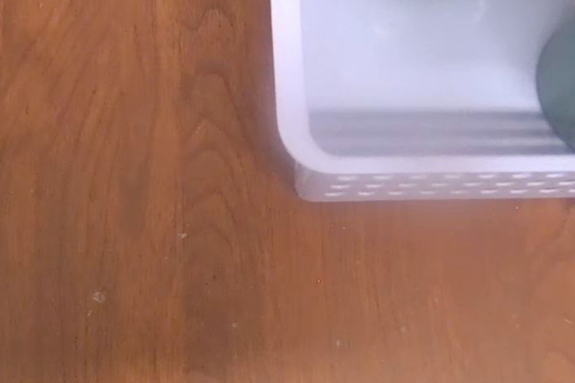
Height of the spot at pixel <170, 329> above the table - 0.0 centimeters
